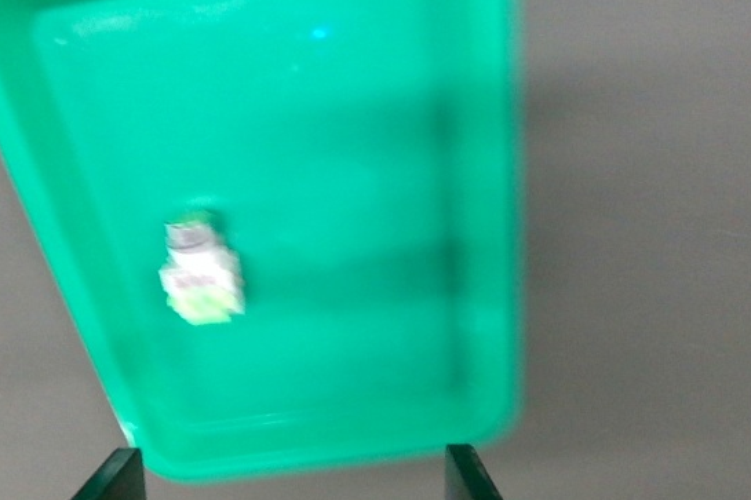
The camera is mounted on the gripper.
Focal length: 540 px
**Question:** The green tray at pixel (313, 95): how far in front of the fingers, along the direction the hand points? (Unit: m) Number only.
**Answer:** 0.141

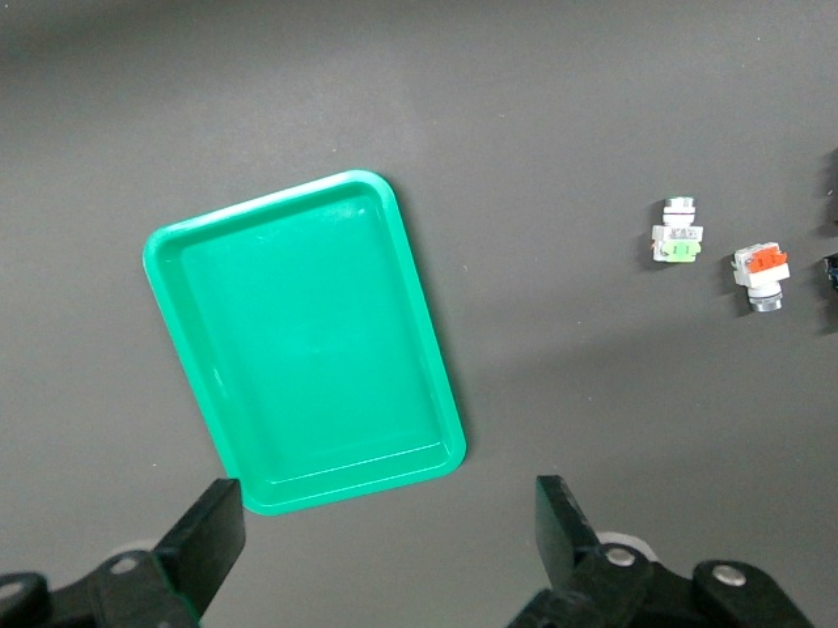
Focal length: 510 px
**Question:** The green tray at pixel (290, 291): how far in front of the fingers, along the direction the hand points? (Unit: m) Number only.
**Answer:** 0.379

